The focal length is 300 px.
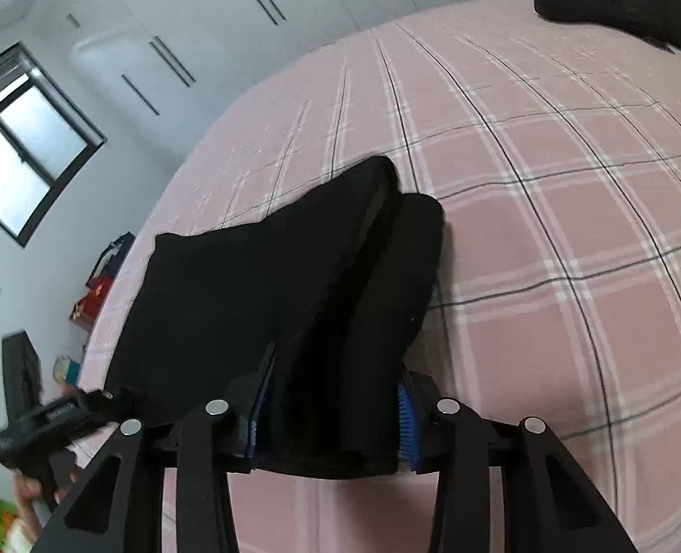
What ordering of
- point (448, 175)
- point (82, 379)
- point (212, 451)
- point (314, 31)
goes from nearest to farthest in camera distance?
point (212, 451)
point (448, 175)
point (82, 379)
point (314, 31)

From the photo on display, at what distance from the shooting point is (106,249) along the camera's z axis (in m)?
1.546

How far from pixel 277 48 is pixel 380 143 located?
5.727ft

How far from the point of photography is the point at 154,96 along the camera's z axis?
1615 mm

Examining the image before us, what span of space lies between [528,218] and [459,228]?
51 millimetres

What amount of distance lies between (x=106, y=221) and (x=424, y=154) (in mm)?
2288

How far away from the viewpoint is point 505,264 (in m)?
0.165

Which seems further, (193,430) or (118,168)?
(118,168)

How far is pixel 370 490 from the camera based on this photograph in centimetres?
13.0

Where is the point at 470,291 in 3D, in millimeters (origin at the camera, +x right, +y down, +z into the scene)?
(78, 9, 169)

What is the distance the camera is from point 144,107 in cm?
167.2

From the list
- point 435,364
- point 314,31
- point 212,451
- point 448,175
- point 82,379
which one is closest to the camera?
point 212,451

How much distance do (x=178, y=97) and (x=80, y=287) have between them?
1495 millimetres

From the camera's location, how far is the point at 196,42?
1.328 metres

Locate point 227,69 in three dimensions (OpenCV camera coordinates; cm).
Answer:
(-73.1, -136.0, 153.0)

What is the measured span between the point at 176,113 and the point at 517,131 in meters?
2.335

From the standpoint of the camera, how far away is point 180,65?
1.447m

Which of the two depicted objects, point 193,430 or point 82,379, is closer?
point 193,430

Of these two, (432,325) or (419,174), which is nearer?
(432,325)

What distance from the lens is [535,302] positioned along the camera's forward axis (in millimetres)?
145

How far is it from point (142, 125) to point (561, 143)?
2.636 m

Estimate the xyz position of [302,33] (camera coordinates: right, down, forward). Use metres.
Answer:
(-0.216, -1.456, 1.354)

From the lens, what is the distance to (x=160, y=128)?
1.845 m
